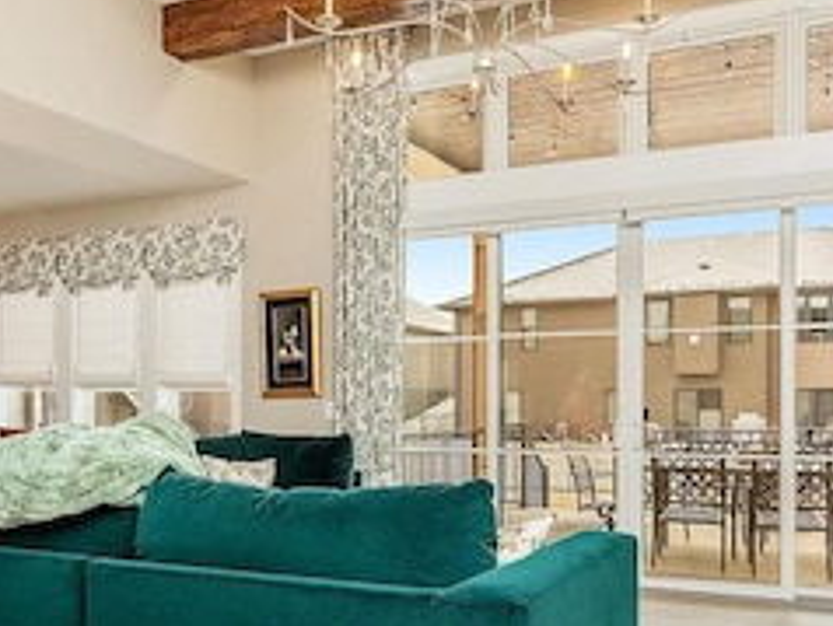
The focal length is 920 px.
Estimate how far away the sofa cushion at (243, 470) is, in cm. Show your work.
Opposite edges: (203, 470), (275, 474)
True span ~ 31.8 cm
Span in pixels = sqrt((275 - 203)**2 + (474 - 470)**2) = 72 px
Depth = focal length * true span / span in pixels = 920 * 31.8 / 72 = 406.3 cm
